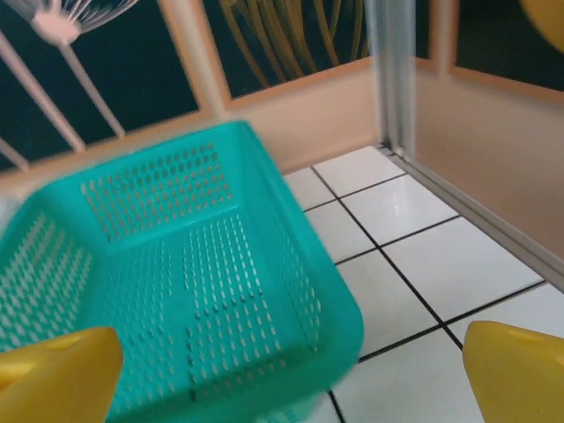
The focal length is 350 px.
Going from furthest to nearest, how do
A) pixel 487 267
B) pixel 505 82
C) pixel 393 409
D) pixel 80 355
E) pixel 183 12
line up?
pixel 183 12, pixel 505 82, pixel 487 267, pixel 393 409, pixel 80 355

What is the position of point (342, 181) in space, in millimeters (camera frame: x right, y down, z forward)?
(79, -45, 455)

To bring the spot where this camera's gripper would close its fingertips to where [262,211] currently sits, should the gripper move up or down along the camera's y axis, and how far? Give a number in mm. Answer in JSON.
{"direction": "up", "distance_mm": 38}

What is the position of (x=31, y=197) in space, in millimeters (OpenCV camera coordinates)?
(-277, -19, 381)

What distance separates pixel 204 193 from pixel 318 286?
0.939ft

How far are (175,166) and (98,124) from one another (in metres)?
0.121

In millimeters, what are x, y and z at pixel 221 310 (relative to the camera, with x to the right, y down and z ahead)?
(-56, 89, 323)

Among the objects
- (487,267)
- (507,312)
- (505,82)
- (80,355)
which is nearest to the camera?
(80,355)

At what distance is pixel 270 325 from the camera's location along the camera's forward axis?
296mm

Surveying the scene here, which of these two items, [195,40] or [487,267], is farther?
[195,40]

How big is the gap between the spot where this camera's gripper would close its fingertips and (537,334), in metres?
0.059

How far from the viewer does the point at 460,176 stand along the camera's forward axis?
17.59 inches

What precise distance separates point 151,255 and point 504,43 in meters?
0.435

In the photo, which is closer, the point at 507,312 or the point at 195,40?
the point at 507,312

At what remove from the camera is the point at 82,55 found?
39.9 cm

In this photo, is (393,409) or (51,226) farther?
(51,226)

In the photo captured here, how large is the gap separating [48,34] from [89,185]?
169 millimetres

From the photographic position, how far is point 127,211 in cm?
43.3

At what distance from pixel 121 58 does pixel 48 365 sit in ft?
1.406

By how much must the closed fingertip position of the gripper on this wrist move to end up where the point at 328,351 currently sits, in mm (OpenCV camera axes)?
(19, 28, 65)

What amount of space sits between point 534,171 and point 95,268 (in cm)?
48.5

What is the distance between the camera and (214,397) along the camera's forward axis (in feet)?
0.848

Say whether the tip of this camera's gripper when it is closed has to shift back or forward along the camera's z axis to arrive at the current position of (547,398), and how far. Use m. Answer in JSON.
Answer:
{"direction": "back", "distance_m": 0.028}

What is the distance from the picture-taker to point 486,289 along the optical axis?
0.281 meters

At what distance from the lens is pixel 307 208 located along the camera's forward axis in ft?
1.392

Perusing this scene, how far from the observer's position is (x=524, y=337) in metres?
0.078

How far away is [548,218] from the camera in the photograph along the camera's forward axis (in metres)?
0.340
